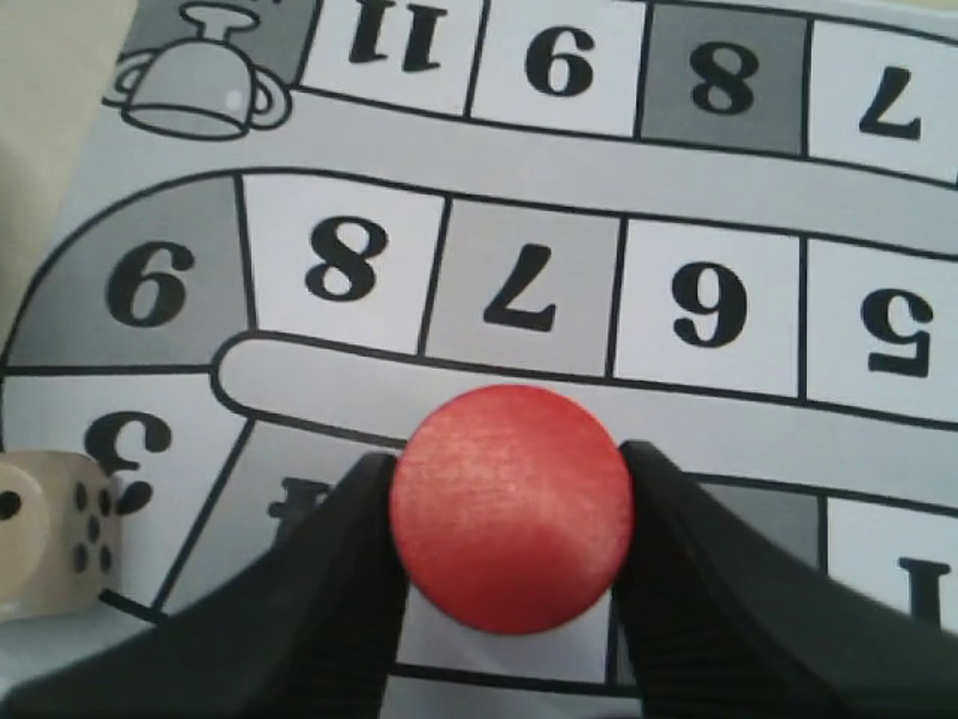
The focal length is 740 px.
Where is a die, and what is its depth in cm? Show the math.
Pixel: (57, 498)
Opposite edges: (59, 453), (59, 613)
Apparent span = 613 − 453 = 160 px
Real span ≈ 2.9 cm
Depth = focal length × real span / apparent span = 740 × 2.9 / 160 = 13.4 cm
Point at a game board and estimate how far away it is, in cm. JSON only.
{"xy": [348, 213], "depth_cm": 18.8}
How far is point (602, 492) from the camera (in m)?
0.102
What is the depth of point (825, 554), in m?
0.167
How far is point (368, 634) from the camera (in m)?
0.092
